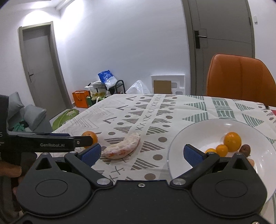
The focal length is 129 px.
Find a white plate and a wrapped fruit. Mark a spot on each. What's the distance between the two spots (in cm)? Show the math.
White plate: at (190, 134), depth ≈ 23.1 cm
Wrapped fruit: at (122, 148), depth ≈ 24.0 cm
Offset across the image ≈ 13.1 cm
Depth offset = 24.0 - 23.1 = 0.9 cm
Distance = √(offset across the image² + depth offset²) = √(13.1² + 0.9²) = 13.1 cm
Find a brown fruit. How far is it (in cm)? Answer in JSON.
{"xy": [245, 149], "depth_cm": 16.8}
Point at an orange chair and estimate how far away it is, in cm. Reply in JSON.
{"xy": [239, 79], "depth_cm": 54.3}
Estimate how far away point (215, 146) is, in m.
0.217
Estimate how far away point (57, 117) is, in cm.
225.2
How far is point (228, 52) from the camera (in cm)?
115.1
